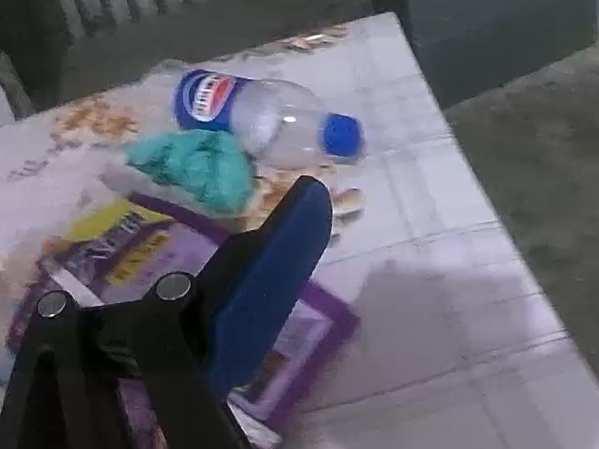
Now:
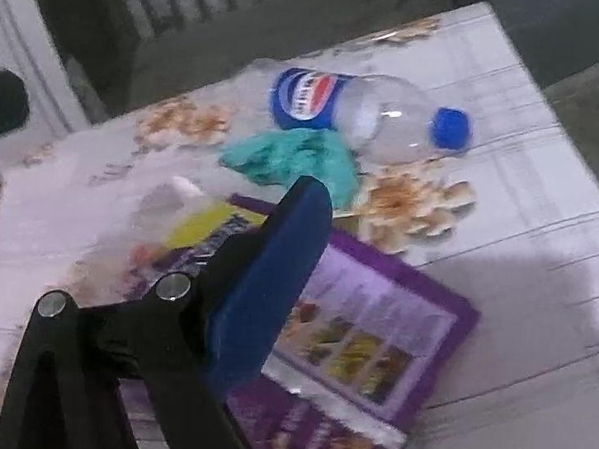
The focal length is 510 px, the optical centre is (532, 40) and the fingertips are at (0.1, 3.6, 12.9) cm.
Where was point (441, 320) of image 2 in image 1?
[318, 323]
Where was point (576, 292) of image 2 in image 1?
[454, 302]
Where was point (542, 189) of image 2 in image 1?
[430, 199]
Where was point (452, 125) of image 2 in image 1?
[343, 131]
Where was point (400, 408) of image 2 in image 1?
[273, 408]
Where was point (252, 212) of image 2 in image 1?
[148, 210]
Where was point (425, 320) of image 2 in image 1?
[301, 323]
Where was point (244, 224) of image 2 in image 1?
[139, 221]
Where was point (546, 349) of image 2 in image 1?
[422, 358]
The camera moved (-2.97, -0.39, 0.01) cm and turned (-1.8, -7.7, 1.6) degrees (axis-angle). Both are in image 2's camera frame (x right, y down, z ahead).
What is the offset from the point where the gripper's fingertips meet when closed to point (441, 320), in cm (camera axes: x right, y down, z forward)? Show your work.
Same point in image 1: (318, 323)
Lens distortion: too large to triangulate
Depth ≈ 24.0 cm
Right of the camera ≈ -4.9 cm
Down from the camera ≈ 15.0 cm
Offset = (right, down, depth) - fingertips = (-4.9, 15.0, 24.0) - (0.1, 3.6, 12.9) = (-5.0, 11.4, 11.1) cm
Between the fingers? no
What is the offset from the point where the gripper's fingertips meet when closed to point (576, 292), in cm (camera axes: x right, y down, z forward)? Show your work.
Same point in image 1: (454, 302)
Lens distortion: too large to triangulate
Depth ≈ 27.2 cm
Right of the camera ≈ 2.6 cm
Down from the camera ≈ 14.8 cm
Offset = (right, down, depth) - fingertips = (2.6, 14.8, 27.2) - (0.1, 3.6, 12.9) = (2.5, 11.2, 14.3) cm
Between the fingers? no
